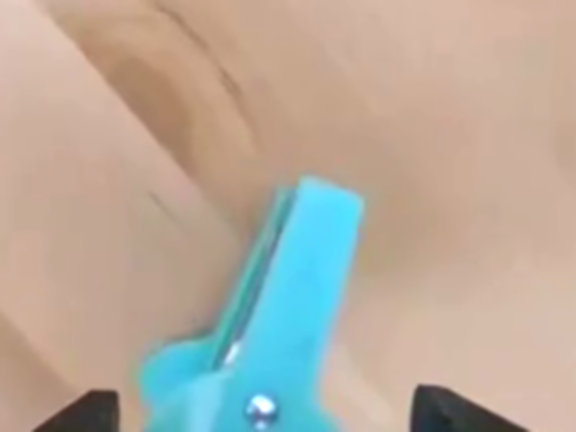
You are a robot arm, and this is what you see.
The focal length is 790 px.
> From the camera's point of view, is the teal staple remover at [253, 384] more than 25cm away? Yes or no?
No
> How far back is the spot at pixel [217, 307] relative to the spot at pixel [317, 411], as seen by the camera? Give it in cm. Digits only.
3.1
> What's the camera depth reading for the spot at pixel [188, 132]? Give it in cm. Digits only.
13.1
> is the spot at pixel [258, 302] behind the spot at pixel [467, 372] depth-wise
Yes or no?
No
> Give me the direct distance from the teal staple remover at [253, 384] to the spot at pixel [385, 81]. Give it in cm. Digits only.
5.3
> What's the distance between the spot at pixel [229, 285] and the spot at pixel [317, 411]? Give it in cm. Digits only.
3.7
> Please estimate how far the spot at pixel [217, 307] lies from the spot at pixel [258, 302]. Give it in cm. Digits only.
3.2
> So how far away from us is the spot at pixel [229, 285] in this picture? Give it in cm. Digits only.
13.8
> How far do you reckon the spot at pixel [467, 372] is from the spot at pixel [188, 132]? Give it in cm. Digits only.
6.6
